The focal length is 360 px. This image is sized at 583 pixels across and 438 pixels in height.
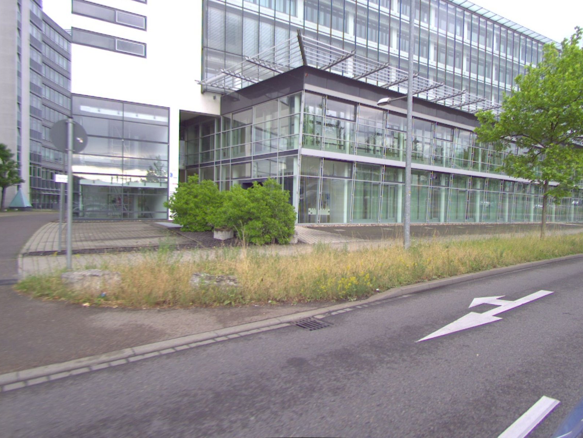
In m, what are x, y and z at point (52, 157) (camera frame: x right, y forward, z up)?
(-43.04, 67.09, 10.68)

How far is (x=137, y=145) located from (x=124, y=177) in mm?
3195

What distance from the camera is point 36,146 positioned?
58.9 m

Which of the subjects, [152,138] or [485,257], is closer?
[485,257]

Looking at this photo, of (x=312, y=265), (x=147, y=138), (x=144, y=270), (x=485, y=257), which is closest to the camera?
(x=144, y=270)

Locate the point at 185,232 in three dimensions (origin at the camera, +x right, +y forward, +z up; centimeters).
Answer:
(-452, 1567, -56)

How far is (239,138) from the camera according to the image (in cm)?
3012

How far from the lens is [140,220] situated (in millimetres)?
24142

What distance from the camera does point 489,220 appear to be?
33.1 meters

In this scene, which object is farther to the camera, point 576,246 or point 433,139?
point 433,139

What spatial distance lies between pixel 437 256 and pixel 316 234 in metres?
8.69

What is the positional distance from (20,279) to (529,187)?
40879 millimetres

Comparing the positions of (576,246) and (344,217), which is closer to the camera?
(576,246)

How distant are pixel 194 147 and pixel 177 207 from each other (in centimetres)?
1691

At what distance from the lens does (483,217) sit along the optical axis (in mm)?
31754

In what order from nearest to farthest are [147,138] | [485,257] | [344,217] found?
[485,257] → [344,217] → [147,138]

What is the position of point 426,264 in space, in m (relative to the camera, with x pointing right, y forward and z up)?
(3.33, 8.77, -1.08)

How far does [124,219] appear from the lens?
79.8 feet

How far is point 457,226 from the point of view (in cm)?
2593

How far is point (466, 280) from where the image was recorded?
28.1 feet

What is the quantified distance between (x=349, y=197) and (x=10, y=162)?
4391cm

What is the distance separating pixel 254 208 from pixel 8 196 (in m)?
55.4

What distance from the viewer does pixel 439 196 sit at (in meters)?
29.5
